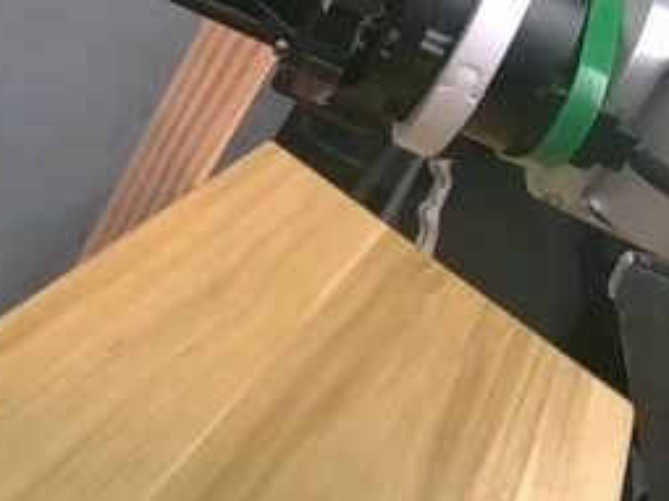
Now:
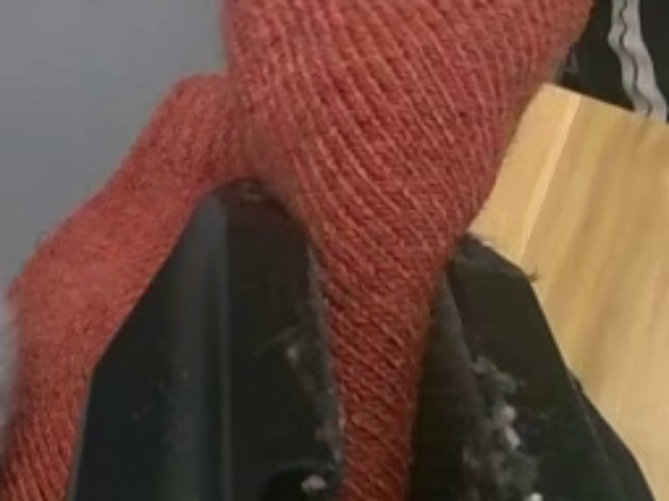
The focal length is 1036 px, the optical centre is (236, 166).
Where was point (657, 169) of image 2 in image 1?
[424, 292]
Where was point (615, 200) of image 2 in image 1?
[390, 303]
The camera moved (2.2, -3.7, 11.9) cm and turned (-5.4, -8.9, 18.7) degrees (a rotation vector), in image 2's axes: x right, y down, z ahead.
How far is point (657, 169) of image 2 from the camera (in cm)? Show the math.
In image 1: (424, 292)
Lens distortion: small
Without the rotation = (424, 292) rotated by (5.4, 8.9, -18.7) degrees = (609, 102)
Parallax in y = 102 - 169 = -67 px
Pixels from centre = 102 - 166 = -64 px
Depth = (focal length * move down - pixels from centre * move ahead) / parallax = (1036 * (-3.7) - (-64) * 11.9) / (-67) = (-3833.2 - (-761.6)) / (-67) = -3071.6 / (-67) = 45.8 cm
